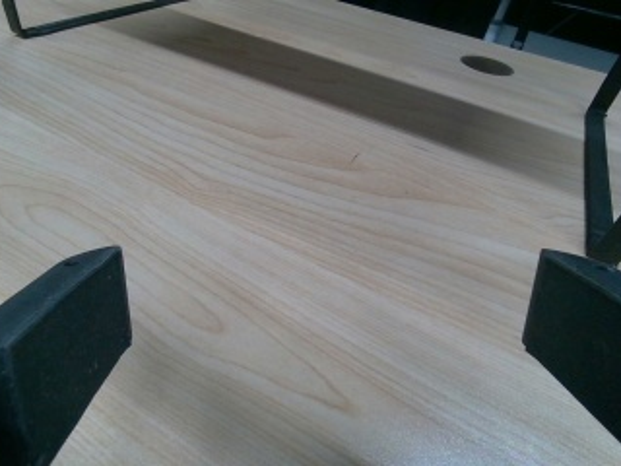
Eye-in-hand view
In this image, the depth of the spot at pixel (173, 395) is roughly 8 cm.
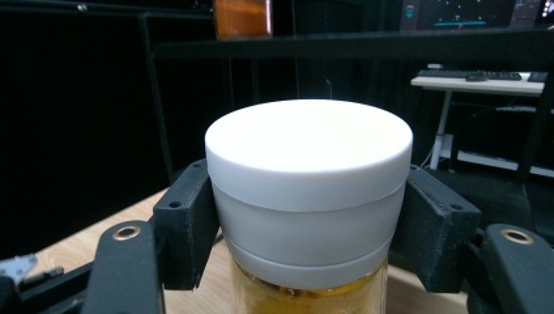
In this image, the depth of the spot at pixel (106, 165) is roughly 107 cm.
